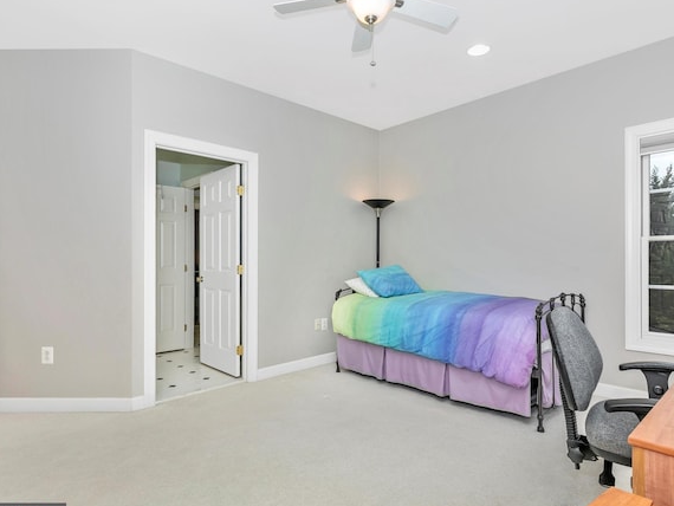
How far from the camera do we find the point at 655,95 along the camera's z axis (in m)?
2.89

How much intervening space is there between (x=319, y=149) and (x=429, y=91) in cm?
129

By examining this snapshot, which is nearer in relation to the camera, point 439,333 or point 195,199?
point 439,333

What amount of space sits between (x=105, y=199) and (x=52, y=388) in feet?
4.92

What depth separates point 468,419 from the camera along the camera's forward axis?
2.84 meters

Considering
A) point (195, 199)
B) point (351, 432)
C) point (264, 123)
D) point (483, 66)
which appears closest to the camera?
point (351, 432)

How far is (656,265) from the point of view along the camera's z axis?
9.99 ft

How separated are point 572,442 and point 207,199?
383cm

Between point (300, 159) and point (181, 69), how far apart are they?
1.35 meters

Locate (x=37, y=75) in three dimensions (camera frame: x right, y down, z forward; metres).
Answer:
(-2.29, -1.36, 3.12)

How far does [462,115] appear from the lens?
412cm

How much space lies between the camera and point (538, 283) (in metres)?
3.55

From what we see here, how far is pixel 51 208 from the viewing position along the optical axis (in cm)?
311

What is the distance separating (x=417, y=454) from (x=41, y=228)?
3145 millimetres

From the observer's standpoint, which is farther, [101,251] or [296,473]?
[101,251]

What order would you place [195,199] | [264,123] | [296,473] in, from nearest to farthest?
[296,473], [264,123], [195,199]

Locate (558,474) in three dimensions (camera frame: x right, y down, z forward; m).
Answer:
(1.18, 1.18, 2.08)

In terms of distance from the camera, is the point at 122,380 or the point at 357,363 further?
the point at 357,363

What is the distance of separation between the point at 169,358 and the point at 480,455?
3636 millimetres

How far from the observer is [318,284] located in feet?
14.2

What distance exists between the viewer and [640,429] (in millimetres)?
1036

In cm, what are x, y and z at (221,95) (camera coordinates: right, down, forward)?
(-103, -141, 358)

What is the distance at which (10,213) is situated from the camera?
3091 mm
